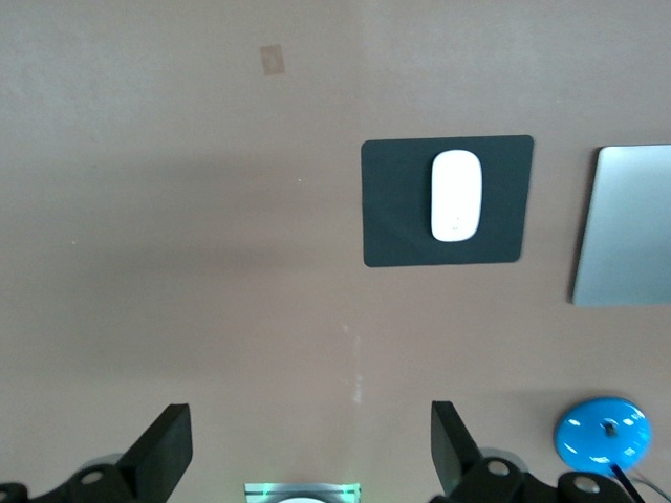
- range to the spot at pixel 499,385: 601 mm
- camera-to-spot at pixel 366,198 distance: 505 mm
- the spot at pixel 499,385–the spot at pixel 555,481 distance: 228 mm
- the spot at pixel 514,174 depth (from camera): 495 mm
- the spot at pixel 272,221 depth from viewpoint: 515 mm
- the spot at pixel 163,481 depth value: 127 mm
